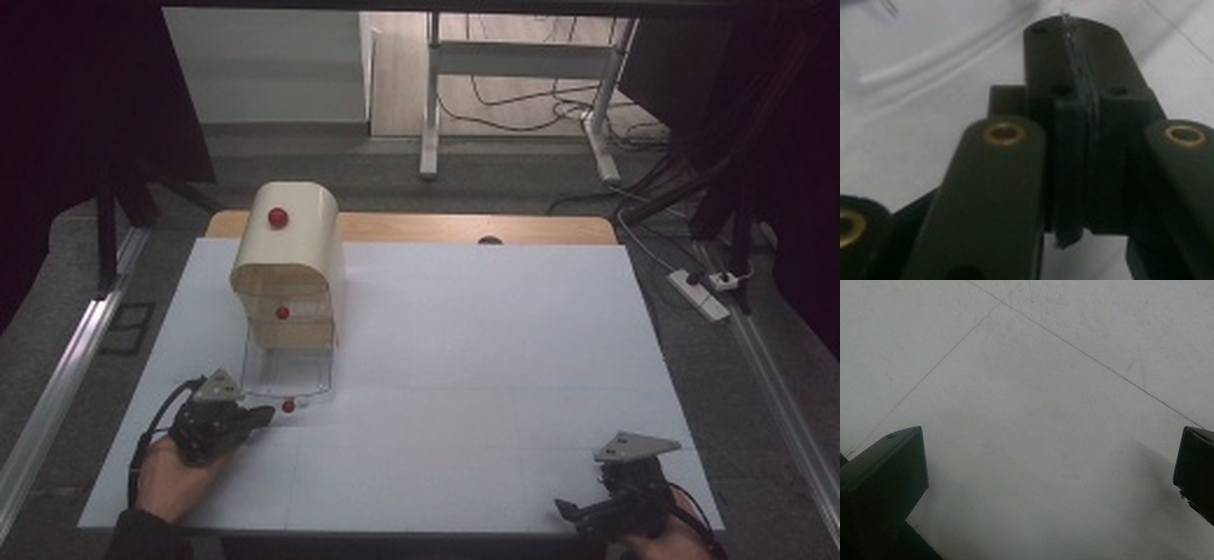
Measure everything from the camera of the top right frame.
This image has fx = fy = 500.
Point 1020,143 lies at roughly 8 centimetres from the camera.
Between point 951,51 and point 1130,141, the object deeper in the scene is point 951,51.
A straight line from point 1130,141 to point 937,205 would be 4 centimetres long.
